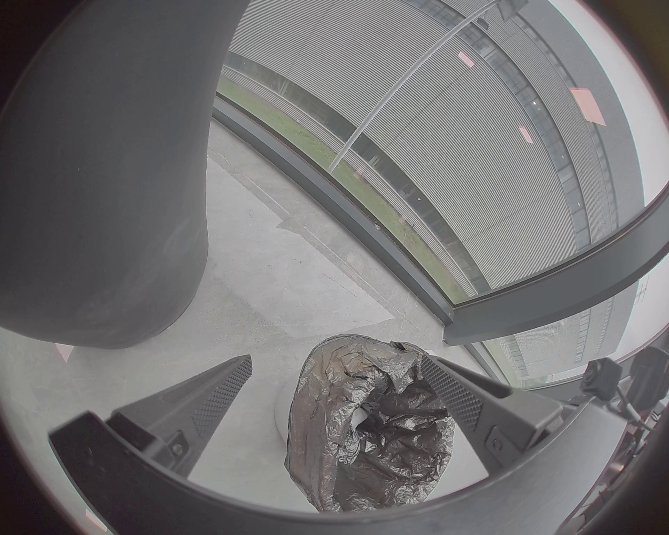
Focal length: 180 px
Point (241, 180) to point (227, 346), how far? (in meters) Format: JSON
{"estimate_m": 0.383}
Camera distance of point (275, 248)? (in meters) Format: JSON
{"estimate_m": 0.392}
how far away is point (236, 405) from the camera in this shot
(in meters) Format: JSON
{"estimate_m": 0.252}
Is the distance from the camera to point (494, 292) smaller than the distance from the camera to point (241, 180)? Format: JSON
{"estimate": false}
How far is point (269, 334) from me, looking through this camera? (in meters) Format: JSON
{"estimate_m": 0.325}
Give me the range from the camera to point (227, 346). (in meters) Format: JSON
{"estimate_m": 0.278}
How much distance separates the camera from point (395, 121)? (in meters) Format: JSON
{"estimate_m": 0.380}
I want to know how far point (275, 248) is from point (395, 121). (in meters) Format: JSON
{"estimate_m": 0.445}
